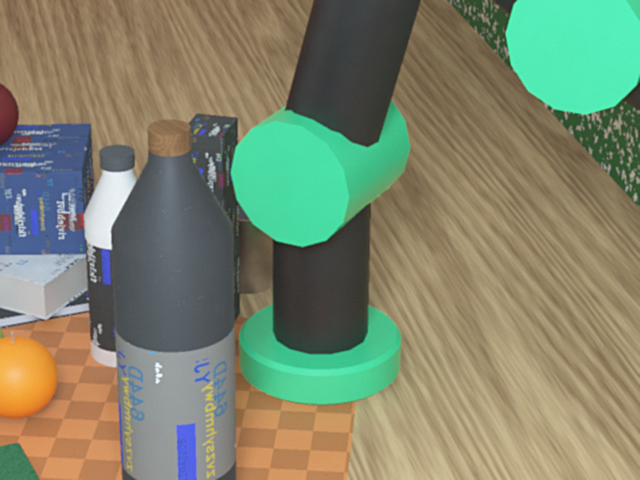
the bottle at [174, 319] depth from viewpoint (feet): 4.2
the spot at [348, 390] depth (feet): 5.0
range to the spot at [289, 398] (feet): 5.0
lens-to-spot at [169, 327] distance (feet): 4.2
